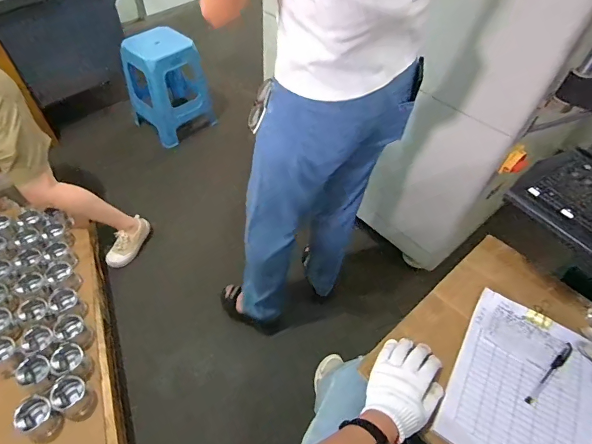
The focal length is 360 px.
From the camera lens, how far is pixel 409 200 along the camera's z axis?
1.289 m

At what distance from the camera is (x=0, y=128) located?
3.618 ft

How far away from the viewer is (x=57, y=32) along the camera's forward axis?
5.951ft

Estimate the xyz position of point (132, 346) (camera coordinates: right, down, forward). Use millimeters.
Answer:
(-602, 456, 1299)

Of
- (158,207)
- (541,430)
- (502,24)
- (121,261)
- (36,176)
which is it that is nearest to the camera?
(541,430)

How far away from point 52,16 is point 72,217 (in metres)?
1.129

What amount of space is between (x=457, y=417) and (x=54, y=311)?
46.73 inches

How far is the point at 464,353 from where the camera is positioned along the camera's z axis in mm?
654

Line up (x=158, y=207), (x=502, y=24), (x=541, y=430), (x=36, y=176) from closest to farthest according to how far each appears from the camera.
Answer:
(x=541, y=430) → (x=502, y=24) → (x=36, y=176) → (x=158, y=207)

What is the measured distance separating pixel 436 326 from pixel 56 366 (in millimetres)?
1044

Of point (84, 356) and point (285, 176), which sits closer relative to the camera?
point (285, 176)

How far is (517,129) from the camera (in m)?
0.915

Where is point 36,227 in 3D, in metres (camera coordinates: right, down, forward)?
(-0.986, 0.020, 1.330)

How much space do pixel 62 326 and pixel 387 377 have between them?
3.416ft

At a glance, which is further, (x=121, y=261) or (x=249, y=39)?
(x=249, y=39)

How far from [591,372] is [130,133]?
2094 mm

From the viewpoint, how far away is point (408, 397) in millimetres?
562

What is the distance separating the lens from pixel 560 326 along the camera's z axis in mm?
679

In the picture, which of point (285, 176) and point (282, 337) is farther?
point (282, 337)

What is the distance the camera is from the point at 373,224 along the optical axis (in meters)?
1.445

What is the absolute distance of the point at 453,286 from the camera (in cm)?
74.3

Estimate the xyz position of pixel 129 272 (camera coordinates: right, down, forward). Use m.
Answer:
(-0.681, 0.204, 1.441)

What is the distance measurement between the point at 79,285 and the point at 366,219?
3.529ft
